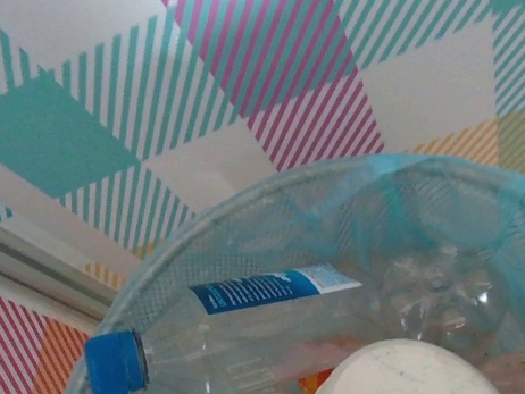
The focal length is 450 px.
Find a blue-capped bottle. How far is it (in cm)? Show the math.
Location: (224, 342)
Edges: (86, 365), (367, 315)
Size in the image = √((367 - 86)² + (365 - 315)²) = 285 px
Real size ≈ 14.3 cm
Distance = focal length · real size / size in the image = 450 · 14.3 / 285 = 22.6 cm
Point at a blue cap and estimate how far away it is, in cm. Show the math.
Location: (114, 362)
Edges: (87, 371), (139, 359)
Size in the image = √((139 - 87)² + (371 - 359)²) = 53 px
Real size ≈ 2.3 cm
Distance = focal length · real size / size in the image = 450 · 2.3 / 53 = 19.5 cm
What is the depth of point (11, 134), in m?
0.304
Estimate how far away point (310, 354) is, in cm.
24.6
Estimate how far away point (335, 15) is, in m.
0.263
